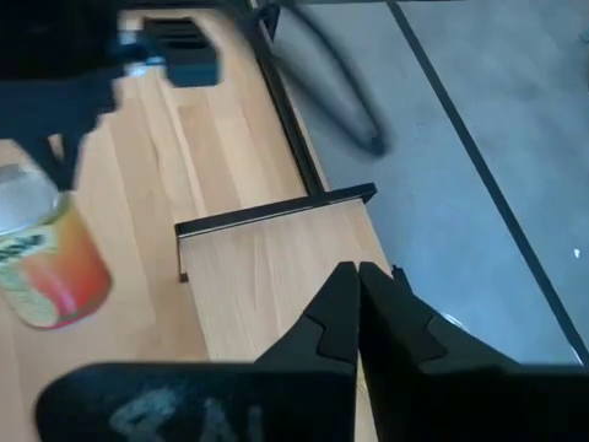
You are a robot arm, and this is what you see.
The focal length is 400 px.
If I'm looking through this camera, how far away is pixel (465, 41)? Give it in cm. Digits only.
213
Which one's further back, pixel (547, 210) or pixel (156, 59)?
pixel (547, 210)
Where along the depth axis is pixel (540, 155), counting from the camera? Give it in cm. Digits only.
195
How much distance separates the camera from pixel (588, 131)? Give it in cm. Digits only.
211
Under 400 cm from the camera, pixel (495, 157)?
yes
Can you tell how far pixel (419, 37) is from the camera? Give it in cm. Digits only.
205
